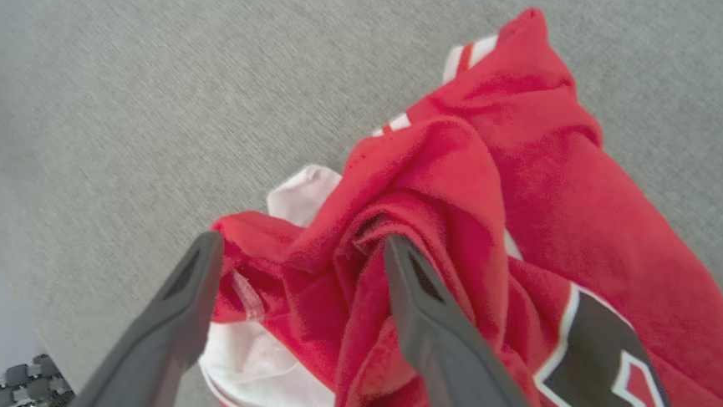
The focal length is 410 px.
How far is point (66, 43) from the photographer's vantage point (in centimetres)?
21.7

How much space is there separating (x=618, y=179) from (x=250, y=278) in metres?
0.12

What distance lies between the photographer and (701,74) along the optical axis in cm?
17.9

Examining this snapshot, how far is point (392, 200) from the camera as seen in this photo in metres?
0.12

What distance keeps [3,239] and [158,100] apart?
0.14 m

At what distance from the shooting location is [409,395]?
11.1 cm

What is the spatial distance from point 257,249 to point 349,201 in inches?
1.19

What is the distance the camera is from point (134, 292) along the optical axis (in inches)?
7.94

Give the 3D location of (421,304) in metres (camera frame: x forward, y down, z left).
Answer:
(0.086, 0.020, -0.012)

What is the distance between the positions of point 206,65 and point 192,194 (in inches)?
2.67

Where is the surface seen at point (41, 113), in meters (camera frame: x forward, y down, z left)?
(0.219, -0.054, 0.193)

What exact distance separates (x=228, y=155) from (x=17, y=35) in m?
0.18

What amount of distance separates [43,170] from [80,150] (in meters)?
0.03

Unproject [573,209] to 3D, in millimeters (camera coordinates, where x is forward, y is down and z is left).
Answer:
(147, 2, -69)

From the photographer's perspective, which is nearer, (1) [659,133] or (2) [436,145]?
(2) [436,145]

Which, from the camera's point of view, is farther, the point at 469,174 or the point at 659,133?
the point at 659,133

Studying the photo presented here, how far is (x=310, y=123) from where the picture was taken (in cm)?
19.0

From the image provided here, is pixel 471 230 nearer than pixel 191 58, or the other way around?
pixel 471 230

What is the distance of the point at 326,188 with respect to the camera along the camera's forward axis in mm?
163

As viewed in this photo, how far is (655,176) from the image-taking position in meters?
0.17

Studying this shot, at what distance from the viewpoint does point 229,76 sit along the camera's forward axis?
0.651ft
